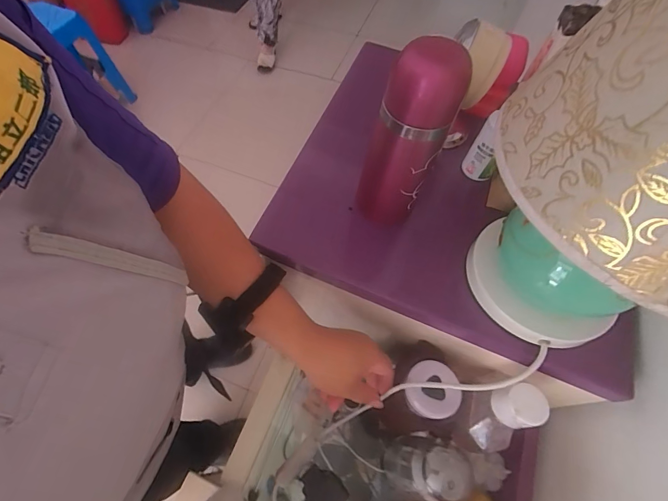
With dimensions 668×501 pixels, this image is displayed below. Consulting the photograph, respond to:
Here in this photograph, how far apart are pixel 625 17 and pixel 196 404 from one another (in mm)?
1255

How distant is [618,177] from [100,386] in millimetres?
283

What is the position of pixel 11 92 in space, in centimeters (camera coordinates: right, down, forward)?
(-14.6, -7.1, 14.8)

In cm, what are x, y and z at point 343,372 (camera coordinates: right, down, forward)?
(0.7, 12.4, 39.1)

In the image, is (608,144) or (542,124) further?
(542,124)

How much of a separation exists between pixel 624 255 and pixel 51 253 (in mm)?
284

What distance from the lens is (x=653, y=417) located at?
1.336ft

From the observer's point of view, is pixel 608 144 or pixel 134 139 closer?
pixel 608 144

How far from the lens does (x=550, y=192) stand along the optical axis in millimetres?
215

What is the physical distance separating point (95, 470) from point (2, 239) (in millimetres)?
131

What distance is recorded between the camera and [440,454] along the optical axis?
42.7cm

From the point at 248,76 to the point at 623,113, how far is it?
2230mm

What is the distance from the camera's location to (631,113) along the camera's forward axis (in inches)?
6.92

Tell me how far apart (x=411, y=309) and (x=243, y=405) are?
0.96 meters

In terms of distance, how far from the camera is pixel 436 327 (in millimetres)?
404

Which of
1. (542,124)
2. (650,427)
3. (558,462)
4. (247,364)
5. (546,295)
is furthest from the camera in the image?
(247,364)

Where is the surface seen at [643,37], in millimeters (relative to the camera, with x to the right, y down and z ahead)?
(137, -96, 171)

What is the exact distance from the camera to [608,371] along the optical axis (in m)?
0.37

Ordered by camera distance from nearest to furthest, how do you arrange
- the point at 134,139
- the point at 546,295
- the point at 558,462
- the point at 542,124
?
the point at 542,124 < the point at 134,139 < the point at 546,295 < the point at 558,462

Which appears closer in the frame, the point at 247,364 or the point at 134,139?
the point at 134,139

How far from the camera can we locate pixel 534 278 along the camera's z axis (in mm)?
355

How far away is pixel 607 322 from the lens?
0.36 m

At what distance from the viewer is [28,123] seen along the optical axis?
0.16 m
